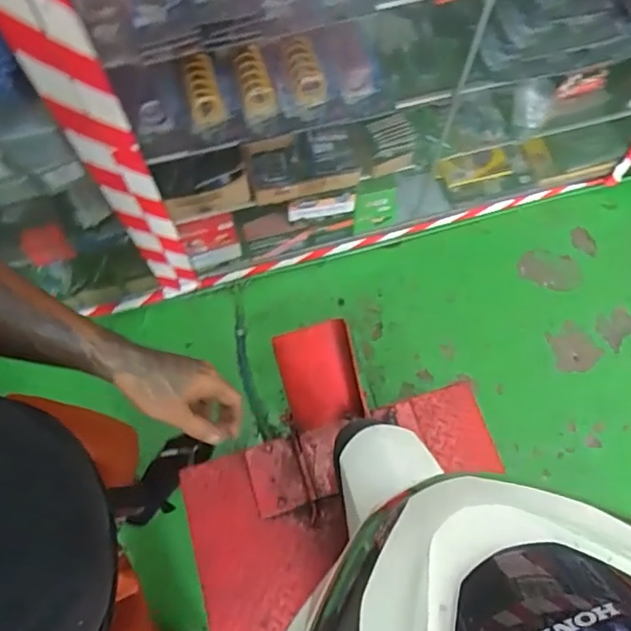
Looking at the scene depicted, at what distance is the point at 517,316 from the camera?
147.7cm

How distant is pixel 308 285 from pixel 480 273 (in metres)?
0.485

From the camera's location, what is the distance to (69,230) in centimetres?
114.8

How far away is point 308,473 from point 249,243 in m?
0.588

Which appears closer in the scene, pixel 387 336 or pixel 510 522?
pixel 510 522

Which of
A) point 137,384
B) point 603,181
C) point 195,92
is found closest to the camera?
point 137,384

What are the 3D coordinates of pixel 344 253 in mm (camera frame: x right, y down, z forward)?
(83, -175, 1503)

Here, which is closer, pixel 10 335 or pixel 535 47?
pixel 10 335

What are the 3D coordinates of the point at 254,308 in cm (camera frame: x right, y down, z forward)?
(-16.6, -1.9, 148.1)

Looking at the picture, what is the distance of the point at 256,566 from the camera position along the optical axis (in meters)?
1.135

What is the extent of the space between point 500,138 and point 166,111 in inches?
29.84

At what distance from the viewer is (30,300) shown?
1.589 feet

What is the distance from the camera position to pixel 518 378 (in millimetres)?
1445

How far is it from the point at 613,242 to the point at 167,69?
1.290 metres

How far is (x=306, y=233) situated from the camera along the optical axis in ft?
4.521

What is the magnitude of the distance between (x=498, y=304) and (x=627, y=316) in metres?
0.350

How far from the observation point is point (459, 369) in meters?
1.455

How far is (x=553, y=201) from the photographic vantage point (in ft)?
5.162

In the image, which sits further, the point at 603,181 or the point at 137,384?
the point at 603,181

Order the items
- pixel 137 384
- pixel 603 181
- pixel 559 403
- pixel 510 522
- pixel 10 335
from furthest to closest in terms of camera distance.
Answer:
pixel 603 181
pixel 559 403
pixel 137 384
pixel 10 335
pixel 510 522

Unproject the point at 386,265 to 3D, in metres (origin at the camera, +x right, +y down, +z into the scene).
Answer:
(0.203, -0.143, 1.508)

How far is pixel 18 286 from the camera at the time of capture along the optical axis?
1.577 feet

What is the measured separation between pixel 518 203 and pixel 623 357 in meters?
0.515
